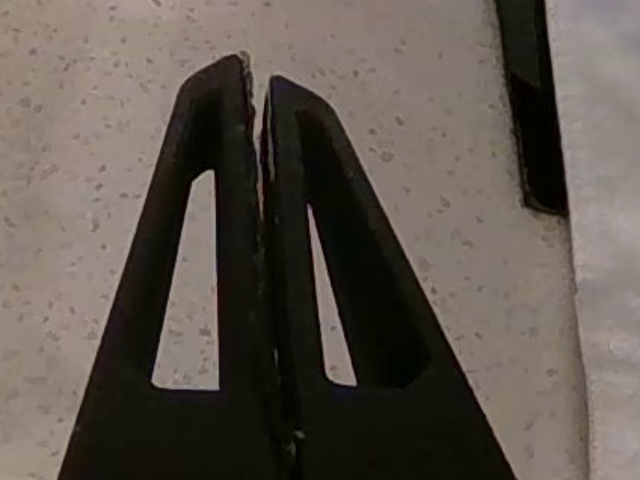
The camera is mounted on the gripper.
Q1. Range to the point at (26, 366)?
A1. 0.286 meters.

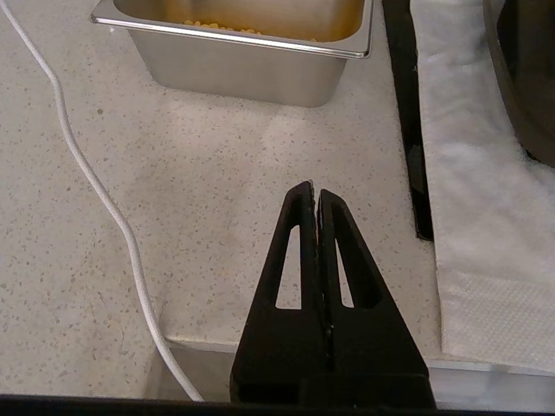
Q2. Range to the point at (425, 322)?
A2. 0.293 meters.

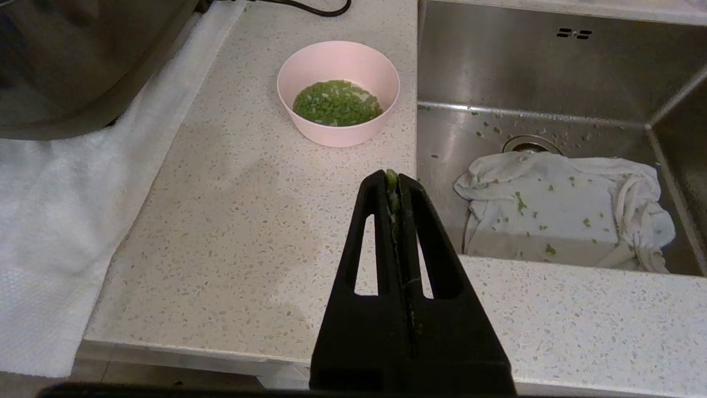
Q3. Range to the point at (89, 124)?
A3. 0.313 meters.

